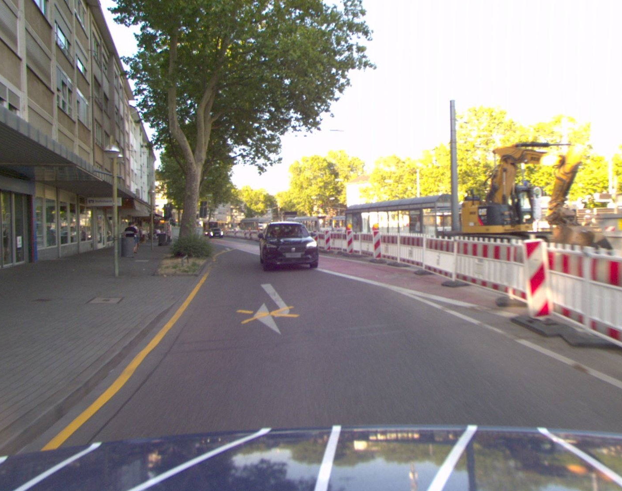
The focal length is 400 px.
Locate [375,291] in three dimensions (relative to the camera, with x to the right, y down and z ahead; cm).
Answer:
(153, 106, 929)

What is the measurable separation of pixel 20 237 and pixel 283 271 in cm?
911

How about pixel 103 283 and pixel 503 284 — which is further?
pixel 103 283

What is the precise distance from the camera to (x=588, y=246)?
43.5ft

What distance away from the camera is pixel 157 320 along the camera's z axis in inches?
290

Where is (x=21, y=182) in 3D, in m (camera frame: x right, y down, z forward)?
(-9.61, -2.16, 14.03)

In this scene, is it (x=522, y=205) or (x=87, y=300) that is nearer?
(x=87, y=300)

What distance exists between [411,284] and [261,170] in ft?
85.2

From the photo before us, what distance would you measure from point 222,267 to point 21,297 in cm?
747

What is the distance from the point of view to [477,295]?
8180 millimetres

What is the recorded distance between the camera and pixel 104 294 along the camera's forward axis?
1016 cm

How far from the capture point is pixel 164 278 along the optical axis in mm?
12802

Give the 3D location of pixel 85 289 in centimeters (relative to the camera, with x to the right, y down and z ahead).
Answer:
(-563, 109, 1060)

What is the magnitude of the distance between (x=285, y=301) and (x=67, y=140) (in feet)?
56.9

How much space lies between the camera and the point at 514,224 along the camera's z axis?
51.9 ft

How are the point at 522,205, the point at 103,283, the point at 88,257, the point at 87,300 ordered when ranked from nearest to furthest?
the point at 87,300, the point at 103,283, the point at 522,205, the point at 88,257

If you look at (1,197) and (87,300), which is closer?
(87,300)

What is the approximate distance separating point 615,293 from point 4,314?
9.48 m

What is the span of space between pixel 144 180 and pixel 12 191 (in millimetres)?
49963

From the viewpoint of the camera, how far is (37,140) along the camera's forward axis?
8.67 metres

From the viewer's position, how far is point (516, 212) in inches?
625

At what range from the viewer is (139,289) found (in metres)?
11.0

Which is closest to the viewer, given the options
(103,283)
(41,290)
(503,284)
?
(503,284)
